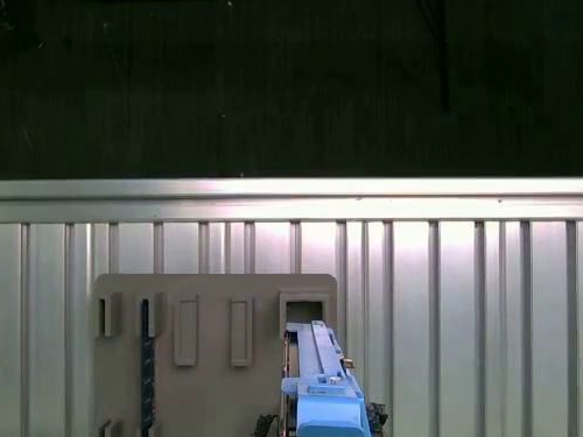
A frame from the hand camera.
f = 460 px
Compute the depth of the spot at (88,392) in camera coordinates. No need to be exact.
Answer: ~0.4 m
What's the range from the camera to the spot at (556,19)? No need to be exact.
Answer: ~1.2 m
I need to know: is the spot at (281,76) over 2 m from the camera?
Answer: no
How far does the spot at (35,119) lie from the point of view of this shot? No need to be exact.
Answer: ~1.2 m
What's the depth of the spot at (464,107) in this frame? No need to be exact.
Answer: ~1.2 m
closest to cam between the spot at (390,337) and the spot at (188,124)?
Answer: the spot at (390,337)
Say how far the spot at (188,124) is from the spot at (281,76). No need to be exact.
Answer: ~0.3 m
